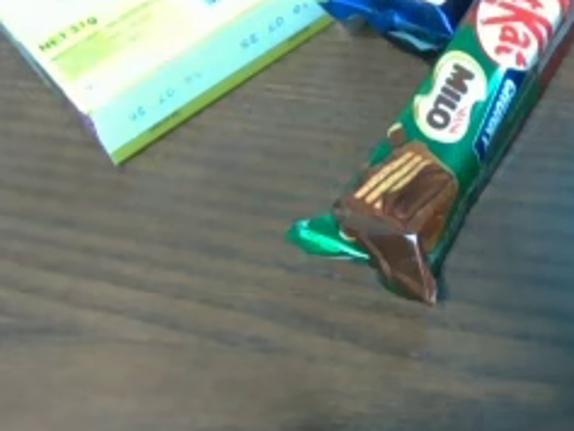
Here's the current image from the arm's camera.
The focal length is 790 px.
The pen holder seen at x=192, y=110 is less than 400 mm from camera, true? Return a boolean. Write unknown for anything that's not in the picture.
unknown
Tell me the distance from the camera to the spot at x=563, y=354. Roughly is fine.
177 mm
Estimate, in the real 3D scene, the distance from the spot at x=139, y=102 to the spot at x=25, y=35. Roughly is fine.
36 mm
